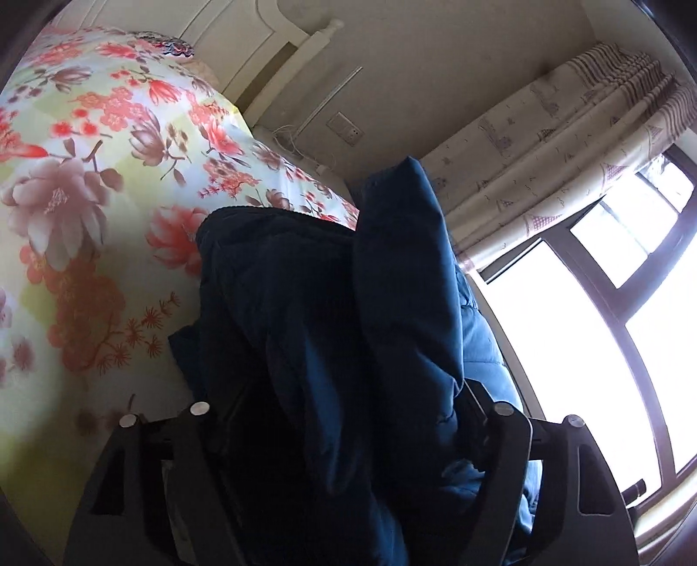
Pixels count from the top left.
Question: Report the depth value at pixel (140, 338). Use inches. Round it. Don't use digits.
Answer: five inches

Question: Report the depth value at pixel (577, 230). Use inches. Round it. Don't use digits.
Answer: thirty-six inches

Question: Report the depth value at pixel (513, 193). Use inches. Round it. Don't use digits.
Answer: thirty inches

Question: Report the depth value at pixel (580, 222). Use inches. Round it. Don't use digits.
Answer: thirty-six inches

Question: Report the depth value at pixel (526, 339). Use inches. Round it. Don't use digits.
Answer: thirty-nine inches

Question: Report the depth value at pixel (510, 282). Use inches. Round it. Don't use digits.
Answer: forty-four inches

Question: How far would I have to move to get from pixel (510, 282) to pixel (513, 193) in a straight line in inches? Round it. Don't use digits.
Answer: twenty inches

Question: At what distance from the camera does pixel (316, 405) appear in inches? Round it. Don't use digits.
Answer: three inches

